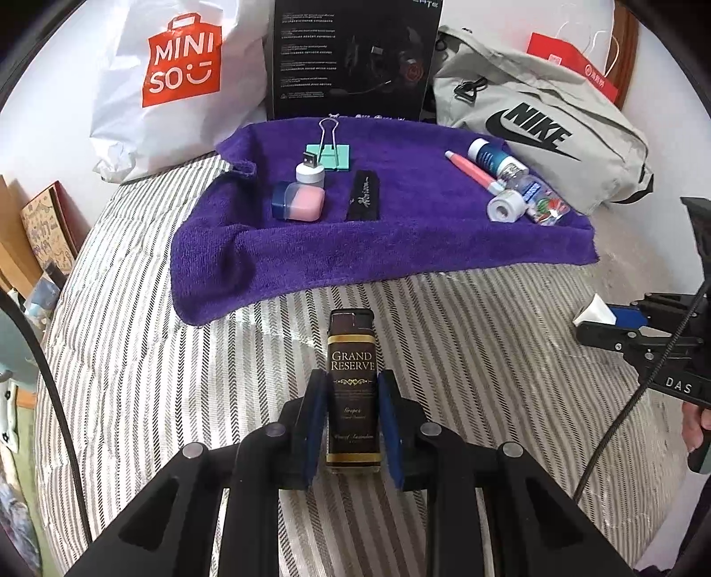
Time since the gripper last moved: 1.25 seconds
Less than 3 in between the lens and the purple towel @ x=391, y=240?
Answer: No
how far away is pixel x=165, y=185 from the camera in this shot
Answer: 9.0 in, roughly.
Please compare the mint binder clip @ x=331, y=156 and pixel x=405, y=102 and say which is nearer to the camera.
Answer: The mint binder clip @ x=331, y=156 is closer.
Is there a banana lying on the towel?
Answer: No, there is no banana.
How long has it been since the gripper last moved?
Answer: It has been 1.25 seconds since the gripper last moved.
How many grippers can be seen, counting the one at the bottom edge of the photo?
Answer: Two grippers.
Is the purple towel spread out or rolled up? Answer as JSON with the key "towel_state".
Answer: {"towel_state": "spread out"}
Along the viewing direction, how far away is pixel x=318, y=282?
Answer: Close to 6.4 in.
